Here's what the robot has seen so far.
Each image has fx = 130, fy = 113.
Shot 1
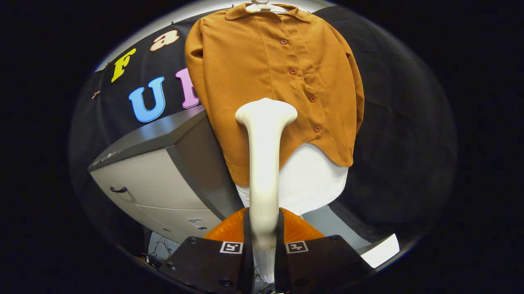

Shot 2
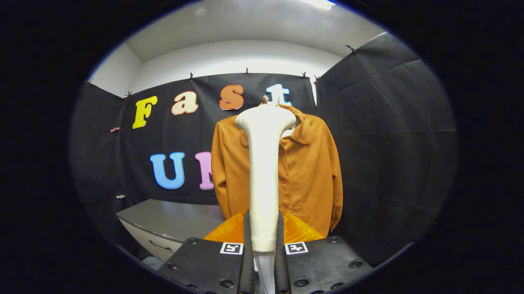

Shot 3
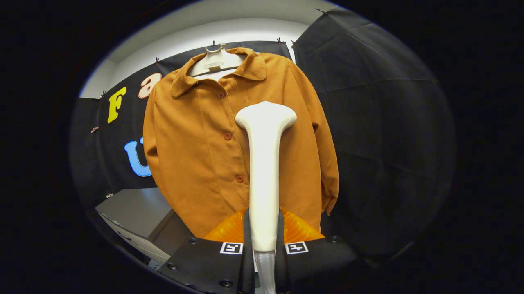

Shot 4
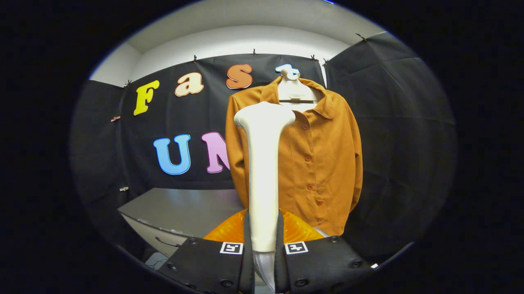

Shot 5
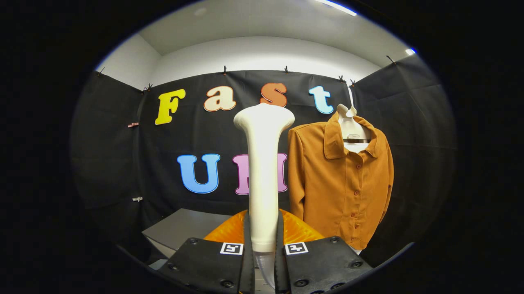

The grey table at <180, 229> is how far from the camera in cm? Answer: 34.3 cm
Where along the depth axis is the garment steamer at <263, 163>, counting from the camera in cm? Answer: 13.2 cm
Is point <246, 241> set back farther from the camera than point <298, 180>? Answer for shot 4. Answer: No
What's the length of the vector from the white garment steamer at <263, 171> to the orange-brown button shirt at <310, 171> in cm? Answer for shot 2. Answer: 33.4 cm
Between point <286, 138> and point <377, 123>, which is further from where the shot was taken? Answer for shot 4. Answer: Point <377, 123>
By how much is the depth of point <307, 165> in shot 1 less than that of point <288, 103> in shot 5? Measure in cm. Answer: 56.9 cm
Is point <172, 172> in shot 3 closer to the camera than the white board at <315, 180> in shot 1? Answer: Yes
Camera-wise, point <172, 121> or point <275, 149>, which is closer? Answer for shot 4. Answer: Point <275, 149>
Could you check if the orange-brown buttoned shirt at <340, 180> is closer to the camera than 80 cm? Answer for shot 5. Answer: Yes
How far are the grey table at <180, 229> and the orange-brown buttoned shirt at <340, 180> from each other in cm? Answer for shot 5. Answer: 58.7 cm
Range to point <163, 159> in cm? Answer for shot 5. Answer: 76.7 cm
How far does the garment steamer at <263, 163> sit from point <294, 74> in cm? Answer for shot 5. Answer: 114.3 cm
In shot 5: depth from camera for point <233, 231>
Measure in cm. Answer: 8.7 cm
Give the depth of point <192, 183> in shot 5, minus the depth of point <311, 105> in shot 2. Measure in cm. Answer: -31.3 cm
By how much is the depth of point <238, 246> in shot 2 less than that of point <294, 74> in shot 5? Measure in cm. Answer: 87.6 cm
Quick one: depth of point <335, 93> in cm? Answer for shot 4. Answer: 39.6 cm
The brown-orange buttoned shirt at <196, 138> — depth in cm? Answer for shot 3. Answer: 25.4 cm
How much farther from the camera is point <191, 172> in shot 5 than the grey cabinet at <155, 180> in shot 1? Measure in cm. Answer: 64.5 cm
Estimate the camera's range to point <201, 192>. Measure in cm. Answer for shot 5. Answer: 81.6 cm
